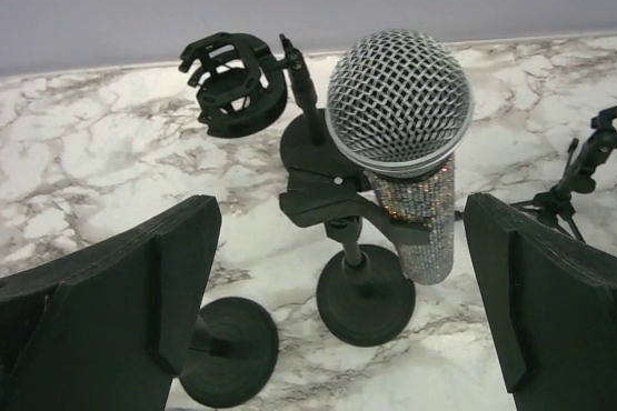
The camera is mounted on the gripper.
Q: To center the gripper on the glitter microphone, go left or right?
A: right
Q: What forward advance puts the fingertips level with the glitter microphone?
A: 2.0 cm
